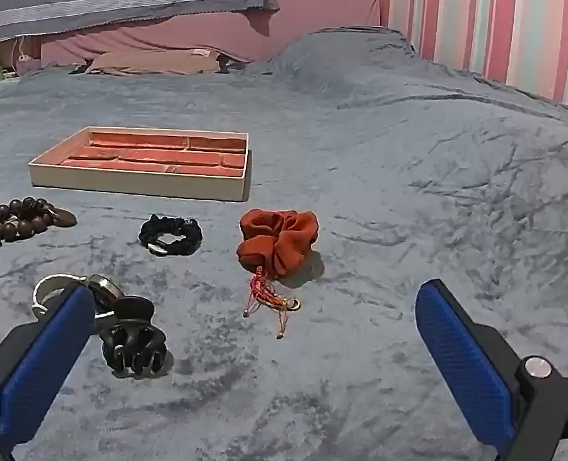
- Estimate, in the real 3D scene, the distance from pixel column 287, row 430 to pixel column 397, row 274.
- 22.4 centimetres
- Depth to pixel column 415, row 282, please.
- 39.6 centimetres
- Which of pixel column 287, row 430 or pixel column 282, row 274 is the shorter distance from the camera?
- pixel column 287, row 430
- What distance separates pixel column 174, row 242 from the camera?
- 40.8 centimetres
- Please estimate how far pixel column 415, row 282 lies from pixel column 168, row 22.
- 198.5 centimetres
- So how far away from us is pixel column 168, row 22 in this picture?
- 181.5 centimetres
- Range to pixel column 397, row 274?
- 40.4 centimetres
